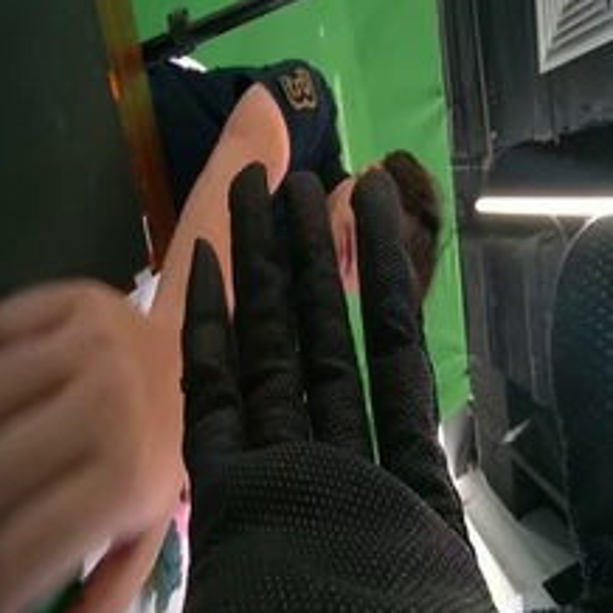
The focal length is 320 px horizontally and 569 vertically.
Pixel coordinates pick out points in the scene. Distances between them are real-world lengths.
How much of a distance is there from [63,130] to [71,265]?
6.5 cm

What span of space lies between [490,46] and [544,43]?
550 mm

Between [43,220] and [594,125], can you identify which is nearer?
[43,220]

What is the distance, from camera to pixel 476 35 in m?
2.33

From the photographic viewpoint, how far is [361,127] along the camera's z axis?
139.7 cm

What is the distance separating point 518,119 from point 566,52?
1.622 ft

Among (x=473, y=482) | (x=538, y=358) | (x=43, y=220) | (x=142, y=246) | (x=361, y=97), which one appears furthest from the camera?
(x=473, y=482)

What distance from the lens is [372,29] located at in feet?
4.45

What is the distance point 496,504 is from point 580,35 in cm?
276.8

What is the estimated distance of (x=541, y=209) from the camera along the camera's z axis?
6.166 feet

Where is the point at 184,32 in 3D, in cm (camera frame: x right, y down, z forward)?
(-18.8, -23.8, 49.0)

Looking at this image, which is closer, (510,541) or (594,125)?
(594,125)

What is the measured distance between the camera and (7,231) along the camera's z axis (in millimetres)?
180

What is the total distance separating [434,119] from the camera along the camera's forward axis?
141.3 cm

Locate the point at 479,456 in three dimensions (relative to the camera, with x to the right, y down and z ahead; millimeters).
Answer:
(1912, 935, 3460)

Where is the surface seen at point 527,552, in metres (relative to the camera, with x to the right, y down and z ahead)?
(2.097, 1.315, 2.957)

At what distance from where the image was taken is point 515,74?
2118mm

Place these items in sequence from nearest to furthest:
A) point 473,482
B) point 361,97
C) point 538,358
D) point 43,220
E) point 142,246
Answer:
1. point 43,220
2. point 142,246
3. point 361,97
4. point 538,358
5. point 473,482

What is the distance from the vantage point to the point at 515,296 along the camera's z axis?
2.37 meters

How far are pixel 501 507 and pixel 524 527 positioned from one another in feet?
0.83

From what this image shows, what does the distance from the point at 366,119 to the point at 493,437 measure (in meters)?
2.49

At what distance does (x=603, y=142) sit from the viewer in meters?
1.71

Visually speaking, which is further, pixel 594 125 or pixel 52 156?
pixel 594 125
